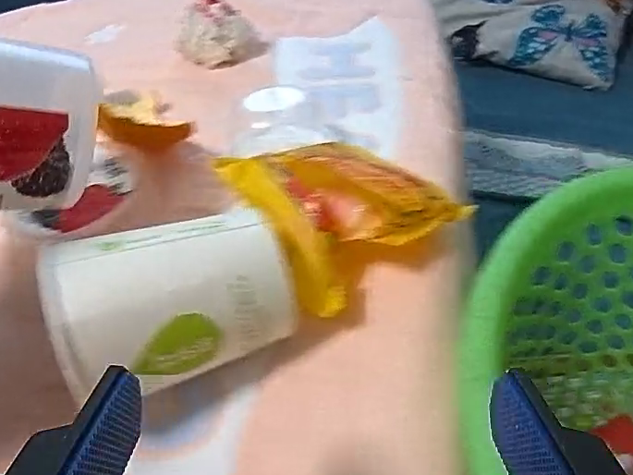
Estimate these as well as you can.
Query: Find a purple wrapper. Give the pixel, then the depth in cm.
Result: I can't see the purple wrapper here.
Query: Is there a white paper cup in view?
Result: yes
